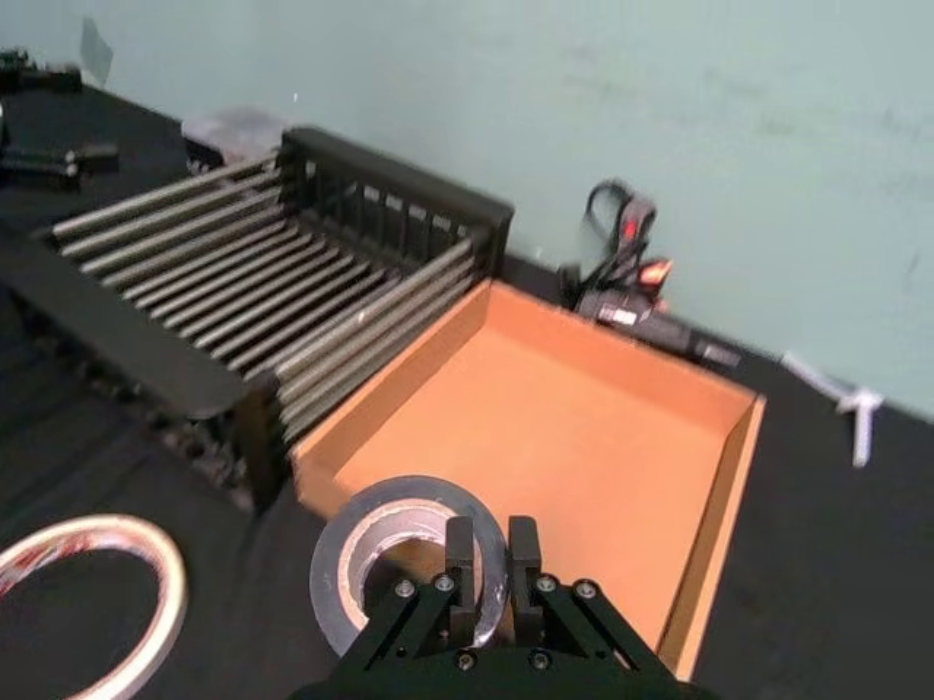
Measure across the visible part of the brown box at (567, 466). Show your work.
Actual size ≈ 20.2 cm
Opposite edges: (374, 378), (728, 540)
Size in pixels = √((728 − 374)² + (540 − 378)²) = 389 px
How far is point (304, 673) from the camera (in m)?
0.246
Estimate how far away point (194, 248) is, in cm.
43.6
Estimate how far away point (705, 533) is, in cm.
30.6
